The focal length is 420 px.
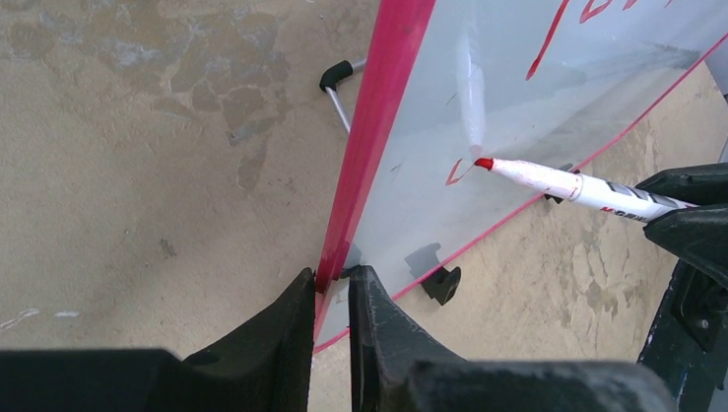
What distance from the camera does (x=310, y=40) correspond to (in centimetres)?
28.4

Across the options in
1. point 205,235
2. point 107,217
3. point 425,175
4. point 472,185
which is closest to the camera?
point 425,175

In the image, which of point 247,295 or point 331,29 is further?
point 331,29

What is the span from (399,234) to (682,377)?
443 millimetres

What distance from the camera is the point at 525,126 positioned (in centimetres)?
15.2

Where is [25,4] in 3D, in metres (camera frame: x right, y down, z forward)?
(-0.170, -0.101, 0.209)

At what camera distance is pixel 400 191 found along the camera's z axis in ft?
0.416

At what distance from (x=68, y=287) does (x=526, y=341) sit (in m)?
0.314

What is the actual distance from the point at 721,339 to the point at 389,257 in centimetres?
50.5

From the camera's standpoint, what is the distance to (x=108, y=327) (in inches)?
8.20

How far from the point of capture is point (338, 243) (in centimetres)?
12.6

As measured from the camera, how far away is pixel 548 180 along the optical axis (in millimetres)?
140

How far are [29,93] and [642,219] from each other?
27.4 cm

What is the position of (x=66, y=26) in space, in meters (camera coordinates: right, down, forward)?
(-0.155, -0.093, 0.216)

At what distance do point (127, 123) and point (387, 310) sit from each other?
193mm

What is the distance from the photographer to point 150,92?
0.232 meters

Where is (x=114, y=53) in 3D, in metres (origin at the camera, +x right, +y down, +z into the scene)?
(-0.135, -0.082, 0.225)

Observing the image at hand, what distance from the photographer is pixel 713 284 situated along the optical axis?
45.9 cm

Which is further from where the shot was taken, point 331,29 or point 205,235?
point 331,29

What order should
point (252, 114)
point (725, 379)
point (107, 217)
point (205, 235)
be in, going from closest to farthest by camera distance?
1. point (107, 217)
2. point (205, 235)
3. point (252, 114)
4. point (725, 379)

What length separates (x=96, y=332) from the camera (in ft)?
0.675

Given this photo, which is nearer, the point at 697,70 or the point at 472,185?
the point at 472,185

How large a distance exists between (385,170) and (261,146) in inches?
6.49
